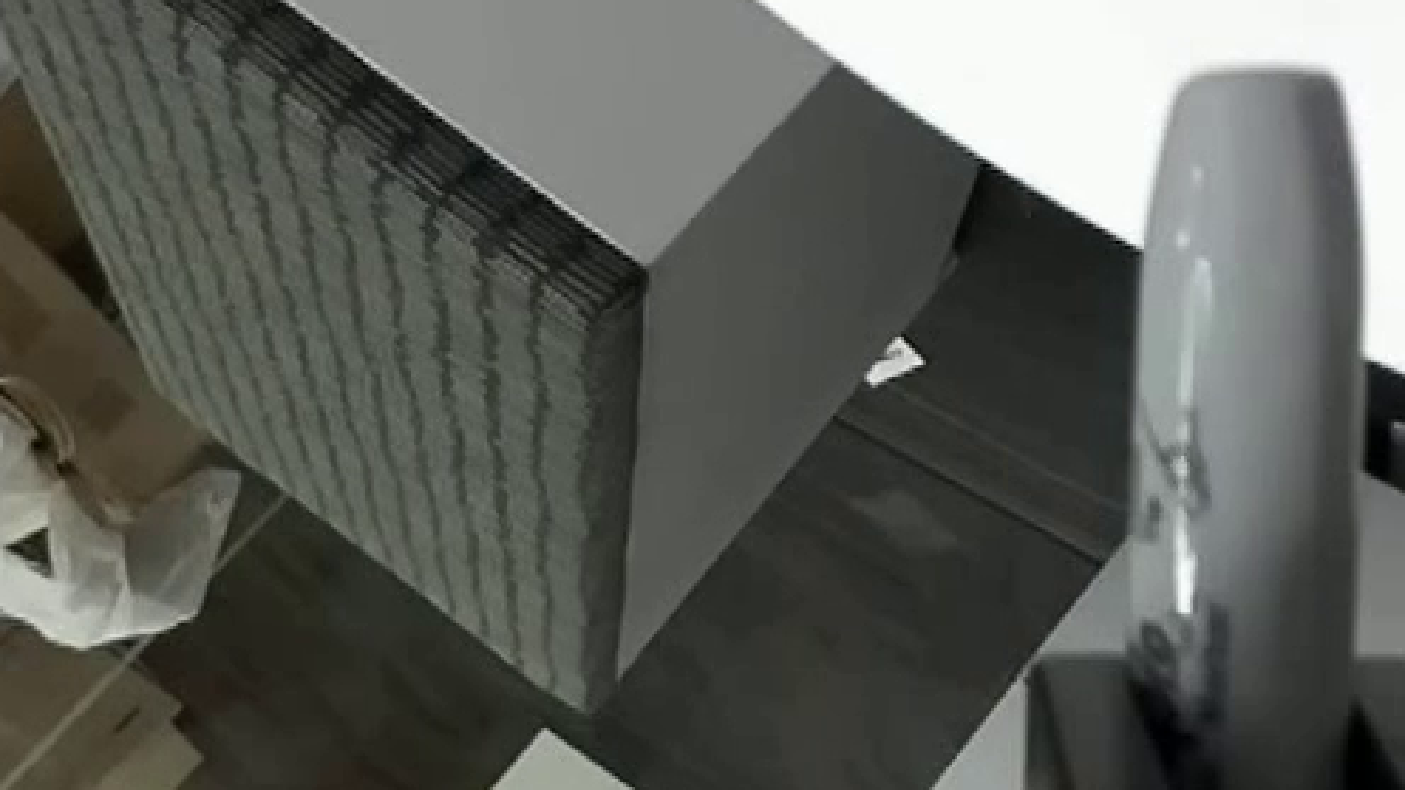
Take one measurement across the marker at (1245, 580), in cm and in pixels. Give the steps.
Physical size ≈ 1.9 cm
Endpoints: (1127, 576), (1357, 584)
Apparent size = √((1357 - 1127)² + (584 - 576)²) = 230 px
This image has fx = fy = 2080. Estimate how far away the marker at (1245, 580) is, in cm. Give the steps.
Distance from the camera = focal length · physical size / apparent size = 2080 · 1.9 / 230 = 17.2 cm
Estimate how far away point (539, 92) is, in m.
1.090
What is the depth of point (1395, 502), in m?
1.704
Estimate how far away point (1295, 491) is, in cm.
15.6
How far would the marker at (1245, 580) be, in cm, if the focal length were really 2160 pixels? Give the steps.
Distance from the camera = focal length · physical size / apparent size = 2160 · 1.9 / 230 = 17.8 cm
